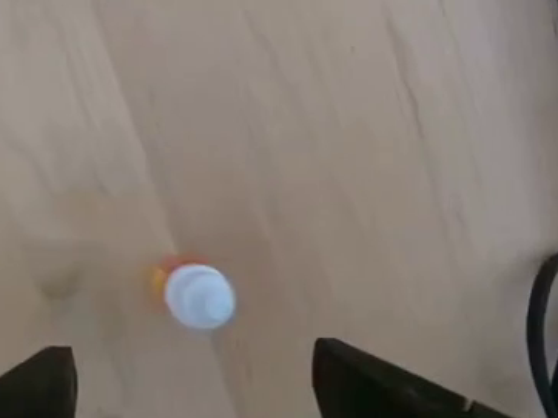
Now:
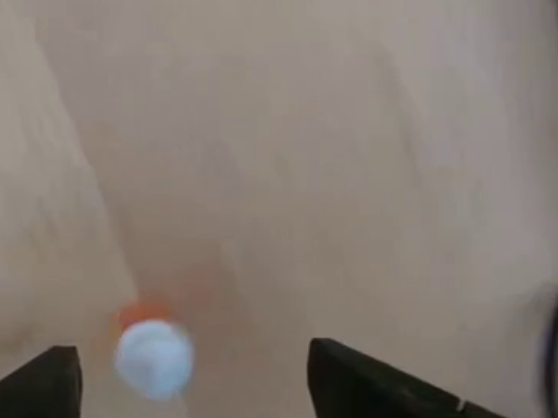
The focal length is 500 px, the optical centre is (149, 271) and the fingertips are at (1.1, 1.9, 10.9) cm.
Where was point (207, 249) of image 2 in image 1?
[239, 206]
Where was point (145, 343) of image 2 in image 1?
[193, 281]
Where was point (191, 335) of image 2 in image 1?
[229, 278]
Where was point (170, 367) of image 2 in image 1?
[217, 301]
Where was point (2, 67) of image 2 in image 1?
[58, 32]
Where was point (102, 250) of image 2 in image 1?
[145, 206]
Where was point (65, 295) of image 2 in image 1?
[111, 246]
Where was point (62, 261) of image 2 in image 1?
[108, 215]
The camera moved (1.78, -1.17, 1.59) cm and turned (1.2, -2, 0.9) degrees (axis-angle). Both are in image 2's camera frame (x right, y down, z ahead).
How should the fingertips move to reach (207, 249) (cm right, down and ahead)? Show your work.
Same point in image 1: (239, 206)
Lens distortion: small
Without the rotation = (239, 206) rotated by (-1.2, 2, -0.9) degrees = (256, 215)
Parallax in x = 256 - 207 = 49 px
Pixels from centre = 256 - 149 = 107 px
Depth = (focal length * move right - pixels from centre * move ahead) / parallax = (500 * 1.78 - 107 * 1.59) / 49 = (890 - 170.13) / 49 = 719.87 / 49 = 14.7 cm
Right of the camera = (x - centre x) * depth / focal length = (207 - 149) * 14.7 / 500 = 1.7 cm
Down from the camera = (y - centre y) * depth / focal length = (249 - 271) * 14.7 / 500 = -0.6 cm
Offset = (right, down, depth) - fingertips = (1.7, -0.6, 14.7) - (1.1, 1.9, 10.9) = (0.6, -2.5, 3.8) cm
Between the fingers? no
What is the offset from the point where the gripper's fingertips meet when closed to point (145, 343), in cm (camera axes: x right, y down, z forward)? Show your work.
Same point in image 1: (193, 281)
Lens distortion: small
Without the rotation = (193, 281) rotated by (-1.2, 2, -0.9) degrees = (211, 291)
Parallax in x = 211 - 145 = 66 px
Pixels from centre = 211 - 149 = 62 px
Depth = (focal length * move right - pixels from centre * move ahead) / parallax = (500 * 1.78 - 62 * 1.59) / 66 = (890 - 98.58) / 66 = 791.42 / 66 = 12.0 cm
Right of the camera = (x - centre x) * depth / focal length = (145 - 149) * 12.0 / 500 = -0.1 cm
Down from the camera = (y - centre y) * depth / focal length = (343 - 271) * 12.0 / 500 = 1.7 cm
Offset = (right, down, depth) - fingertips = (-0.1, 1.7, 12.0) - (1.1, 1.9, 10.9) = (-1.2, -0.2, 1.1) cm
Between the fingers? maybe
